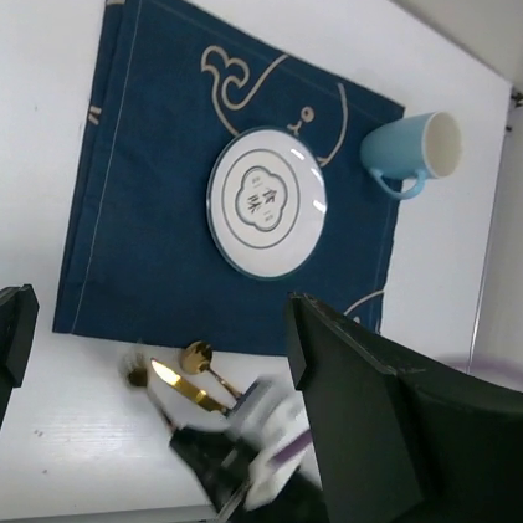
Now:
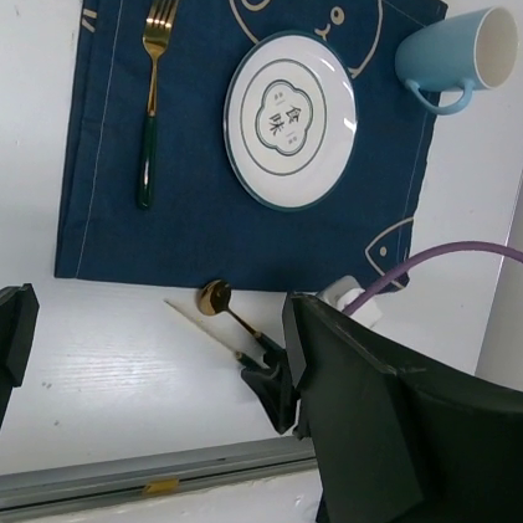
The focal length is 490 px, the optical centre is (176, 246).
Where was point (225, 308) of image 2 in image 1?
[207, 368]
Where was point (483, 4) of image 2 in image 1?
[431, 108]
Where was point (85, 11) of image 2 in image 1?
[91, 108]
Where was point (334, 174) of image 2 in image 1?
[307, 249]
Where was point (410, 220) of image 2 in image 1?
[380, 293]
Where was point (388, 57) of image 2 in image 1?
[353, 149]
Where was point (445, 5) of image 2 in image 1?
[402, 107]
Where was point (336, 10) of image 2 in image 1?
[306, 110]
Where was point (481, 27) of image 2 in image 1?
[427, 128]
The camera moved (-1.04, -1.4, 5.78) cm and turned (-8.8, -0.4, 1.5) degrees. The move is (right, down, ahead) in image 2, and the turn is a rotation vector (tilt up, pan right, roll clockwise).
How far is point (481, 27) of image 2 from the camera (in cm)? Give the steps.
Same point in image 1: (427, 128)
Lens distortion: small
Corrected for the turn = (427, 128) rotated by (8.8, 0.4, -1.5) degrees = (440, 37)
Disparity in x = 440 − 481 = -41 px
Pixels from centre = 440 − 176 = 264 px
Depth = (focal length × move right − pixels from centre × move ahead) / disparity = (490 × (-1.04) − 264 × 5.78) / (-41) = (-509.6 − 1525.92) / (-41) = -2035.52 / (-41) = 49.6 cm
